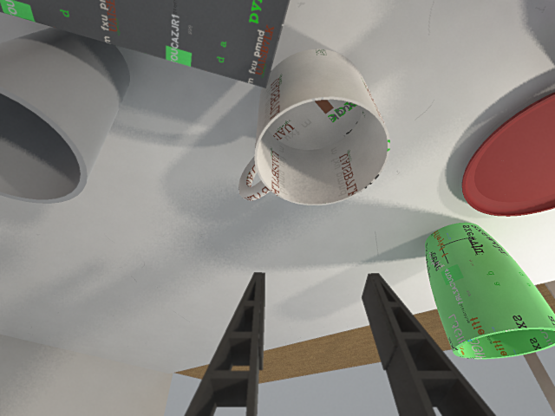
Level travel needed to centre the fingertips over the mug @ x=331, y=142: 1.8cm
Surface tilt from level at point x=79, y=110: 84°
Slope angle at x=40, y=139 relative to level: 83°
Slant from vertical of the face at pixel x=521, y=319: 0°
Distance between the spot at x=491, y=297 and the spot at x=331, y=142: 19.4cm
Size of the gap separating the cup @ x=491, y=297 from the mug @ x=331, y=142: 16.5cm
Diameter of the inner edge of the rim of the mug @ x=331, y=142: 7.7cm
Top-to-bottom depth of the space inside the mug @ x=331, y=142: 6.2cm
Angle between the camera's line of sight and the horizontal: 42°
